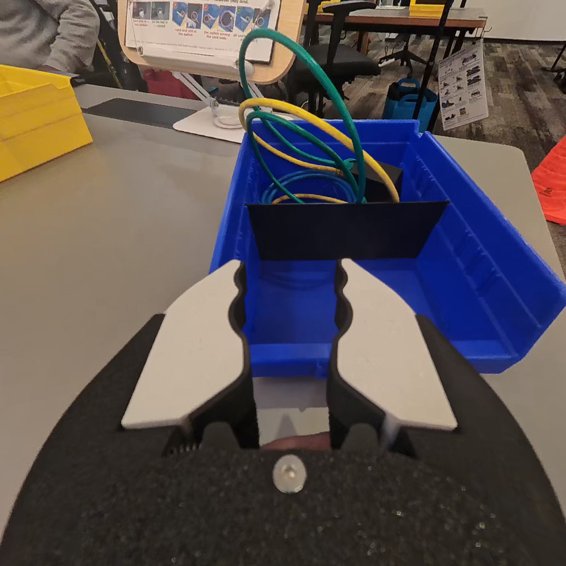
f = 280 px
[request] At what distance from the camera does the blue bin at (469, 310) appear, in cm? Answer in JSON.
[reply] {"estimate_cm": 22.6}
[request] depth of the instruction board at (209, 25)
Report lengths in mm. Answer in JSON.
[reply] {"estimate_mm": 432}
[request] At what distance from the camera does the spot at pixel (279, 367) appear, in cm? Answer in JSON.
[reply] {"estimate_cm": 19.1}
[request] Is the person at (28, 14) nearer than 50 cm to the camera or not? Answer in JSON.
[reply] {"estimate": false}
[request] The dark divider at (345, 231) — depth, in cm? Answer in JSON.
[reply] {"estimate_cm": 28.5}
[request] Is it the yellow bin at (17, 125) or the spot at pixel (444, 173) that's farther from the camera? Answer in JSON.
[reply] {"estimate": "yellow bin at (17, 125)"}
